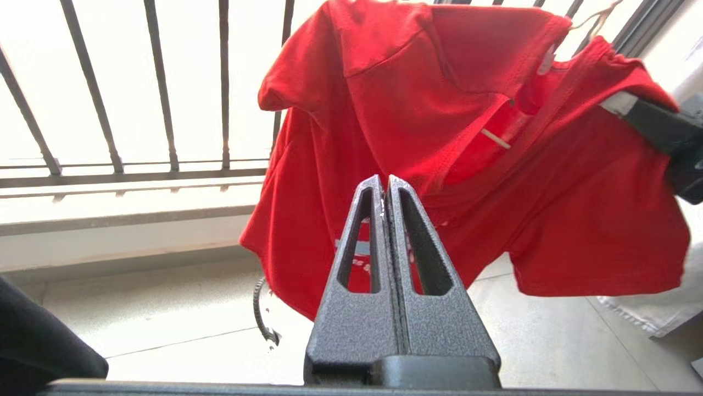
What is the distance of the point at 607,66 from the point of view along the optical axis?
289 mm

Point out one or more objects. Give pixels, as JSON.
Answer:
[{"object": "shirt", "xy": [467, 137]}]
